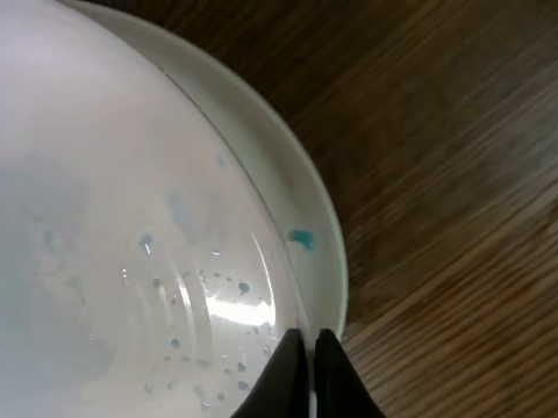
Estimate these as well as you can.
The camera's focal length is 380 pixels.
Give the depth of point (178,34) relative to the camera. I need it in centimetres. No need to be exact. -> 13
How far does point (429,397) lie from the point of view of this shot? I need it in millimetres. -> 177
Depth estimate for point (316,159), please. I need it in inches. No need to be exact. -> 6
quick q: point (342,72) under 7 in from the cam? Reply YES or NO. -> YES
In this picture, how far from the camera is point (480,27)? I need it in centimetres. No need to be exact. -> 12
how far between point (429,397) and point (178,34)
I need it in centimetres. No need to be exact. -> 19
